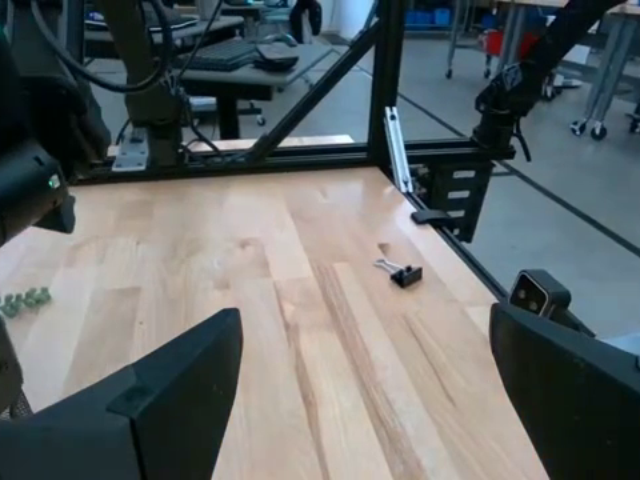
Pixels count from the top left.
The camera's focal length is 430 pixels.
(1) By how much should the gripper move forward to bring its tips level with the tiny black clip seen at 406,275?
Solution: It's 13.5 inches.
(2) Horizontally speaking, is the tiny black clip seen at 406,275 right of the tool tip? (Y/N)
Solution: Y
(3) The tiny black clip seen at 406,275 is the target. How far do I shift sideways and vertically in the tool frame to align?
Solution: The gripper should go 3.2 inches right and 5.5 inches down.
